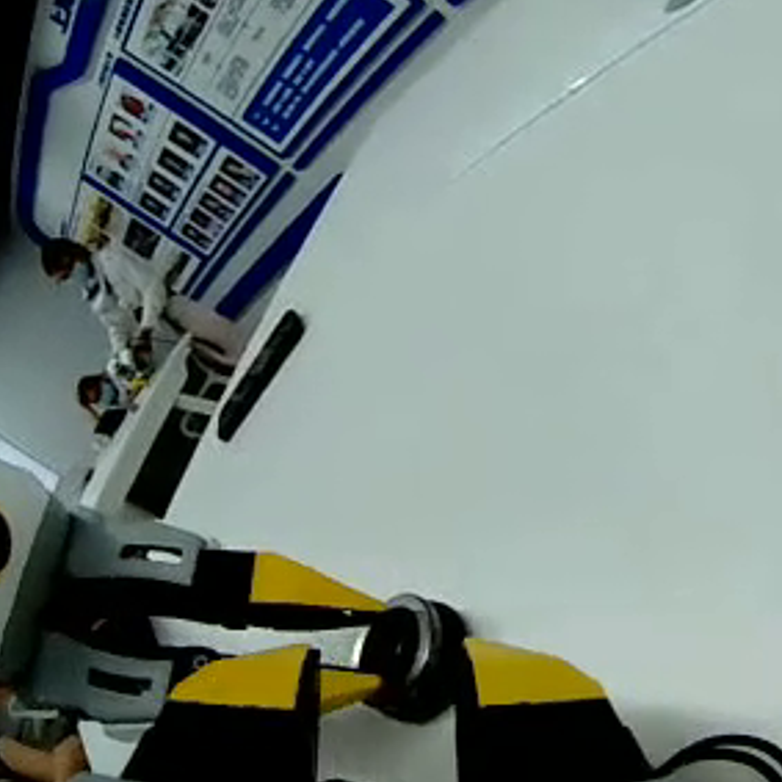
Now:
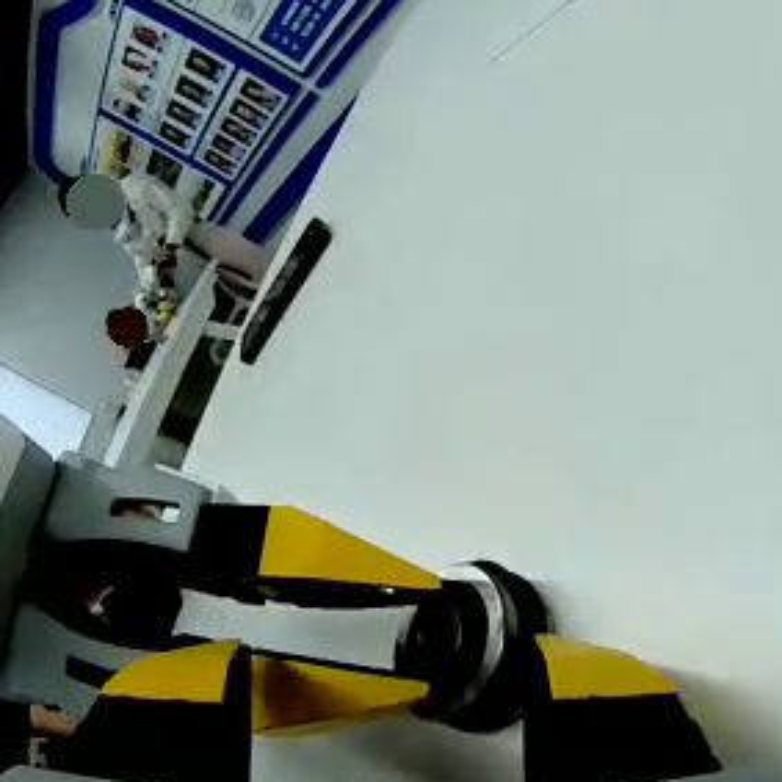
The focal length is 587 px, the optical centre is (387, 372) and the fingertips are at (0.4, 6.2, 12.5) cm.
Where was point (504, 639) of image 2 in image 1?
[430, 652]
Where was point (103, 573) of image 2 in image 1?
[102, 606]
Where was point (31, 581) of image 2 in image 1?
[50, 610]
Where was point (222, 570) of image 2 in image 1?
[219, 599]
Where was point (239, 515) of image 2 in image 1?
[231, 558]
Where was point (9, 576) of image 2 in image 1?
[34, 604]
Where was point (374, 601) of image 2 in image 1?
[333, 622]
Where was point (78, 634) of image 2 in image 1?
[101, 651]
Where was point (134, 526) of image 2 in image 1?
[142, 566]
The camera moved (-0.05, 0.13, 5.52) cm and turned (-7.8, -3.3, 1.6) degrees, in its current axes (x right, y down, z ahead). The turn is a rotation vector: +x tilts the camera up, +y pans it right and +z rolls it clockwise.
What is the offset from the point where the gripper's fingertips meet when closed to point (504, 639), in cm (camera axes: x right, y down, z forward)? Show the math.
In image 1: (430, 652)
Lens distortion: too large to triangulate
Depth ≈ 11.9 cm
Right of the camera ≈ 2.6 cm
Down from the camera ≈ 5.9 cm
Offset = (right, down, depth) − fingertips = (2.6, 5.9, 11.9) − (0.4, 6.2, 12.5) = (2.2, -0.3, -0.6) cm
Is that point where the fingertips would close? maybe
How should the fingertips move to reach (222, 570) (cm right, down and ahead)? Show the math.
In image 1: (219, 599)
Lens distortion: too large to triangulate
Depth ≈ 14.5 cm
Right of the camera ≈ -4.4 cm
Down from the camera ≈ 5.2 cm
Offset = (right, down, depth) − fingertips = (-4.4, 5.2, 14.5) − (0.4, 6.2, 12.5) = (-4.8, -1.0, 2.0) cm
Is that point where the fingertips would close? no
